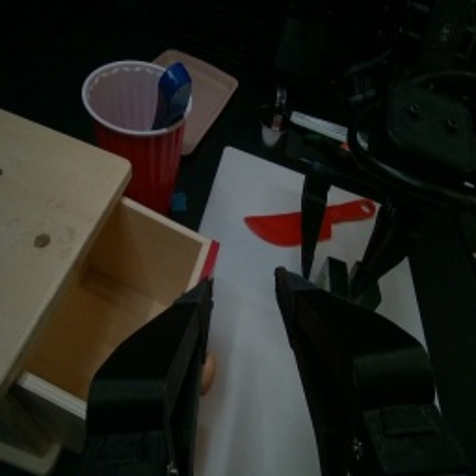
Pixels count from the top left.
The depth at the red toy knife near (287, 229) is 35.8 cm.
In real life, the blue knife near (173, 88) is about 4.8 cm long.
